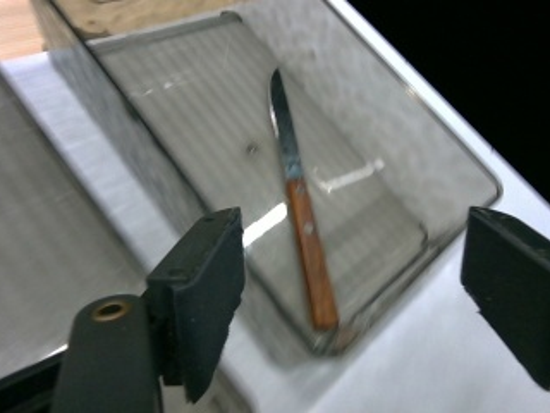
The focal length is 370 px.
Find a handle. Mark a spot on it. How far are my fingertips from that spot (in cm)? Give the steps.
Where the fingertips would meet: pixel (356, 231), depth ≈ 11.4 cm
Handle: pixel (323, 308), depth ≈ 22.8 cm
Forward = object depth − fingertip depth = 22.8 − 11.4 = 11.4 cm
Right of the fingertips ≈ -1.0 cm
Down from the fingertips ≈ 5.5 cm
Straight-line distance = √(forward² + right² + down²) = √(11.4² + (-1.0)² + 5.5²) = 12.7 cm
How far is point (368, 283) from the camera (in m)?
0.25
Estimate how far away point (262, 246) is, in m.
0.24
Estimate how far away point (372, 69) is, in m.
0.25
